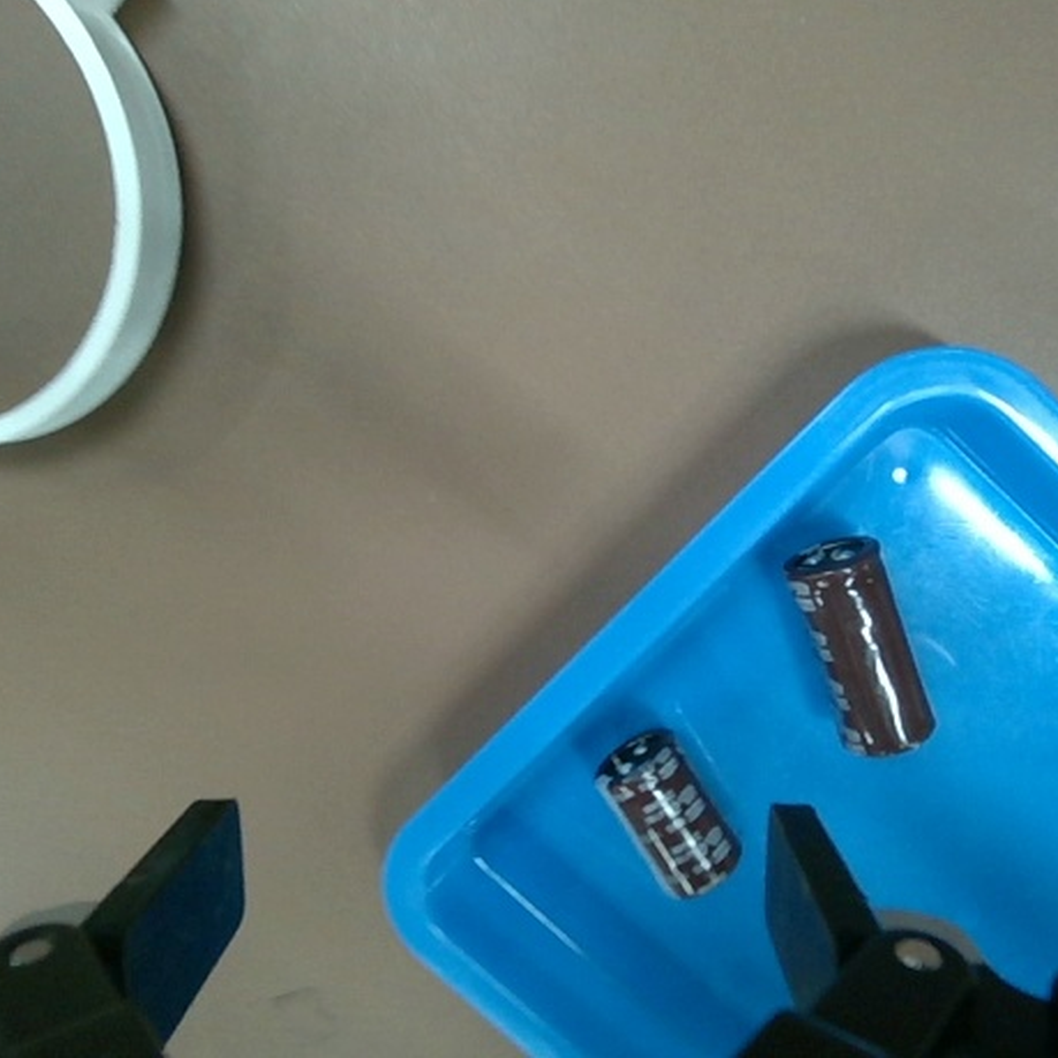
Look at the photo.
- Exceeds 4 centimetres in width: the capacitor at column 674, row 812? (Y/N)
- N
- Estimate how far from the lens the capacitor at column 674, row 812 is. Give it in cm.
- Maybe 28 centimetres.
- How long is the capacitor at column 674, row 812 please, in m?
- Around 0.05 metres long.
